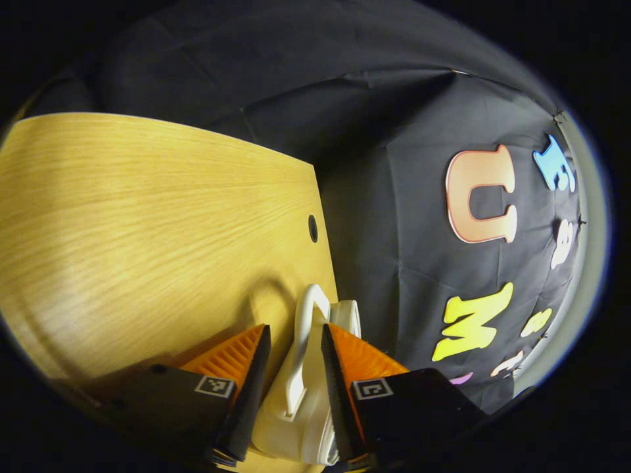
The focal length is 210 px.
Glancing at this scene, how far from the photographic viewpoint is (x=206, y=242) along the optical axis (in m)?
0.11

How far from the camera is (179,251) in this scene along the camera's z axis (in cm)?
8.9

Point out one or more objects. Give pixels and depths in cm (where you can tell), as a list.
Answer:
- white handle (305, 315): 14.6 cm
- suitcase lid (295, 420)
- wooden table (147, 230): 7.1 cm

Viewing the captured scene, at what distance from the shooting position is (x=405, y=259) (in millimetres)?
469

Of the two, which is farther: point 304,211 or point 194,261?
point 304,211

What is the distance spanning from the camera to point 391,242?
1.514 ft

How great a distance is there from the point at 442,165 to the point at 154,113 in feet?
2.10

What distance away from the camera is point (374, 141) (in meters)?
0.39

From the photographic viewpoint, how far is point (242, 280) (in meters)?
0.14

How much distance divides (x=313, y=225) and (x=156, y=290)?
30.9cm

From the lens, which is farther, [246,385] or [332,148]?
[332,148]

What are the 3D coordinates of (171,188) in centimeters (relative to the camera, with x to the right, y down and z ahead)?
(-7.3, -2.9, 8.6)

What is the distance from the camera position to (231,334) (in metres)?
0.12

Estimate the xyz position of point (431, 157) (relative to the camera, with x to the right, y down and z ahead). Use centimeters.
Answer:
(25.9, -19.7, 38.3)

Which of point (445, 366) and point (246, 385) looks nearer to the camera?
point (246, 385)

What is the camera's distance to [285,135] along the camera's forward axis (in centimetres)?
41.9

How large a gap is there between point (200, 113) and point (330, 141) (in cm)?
29.3

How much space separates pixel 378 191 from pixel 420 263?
0.741 feet
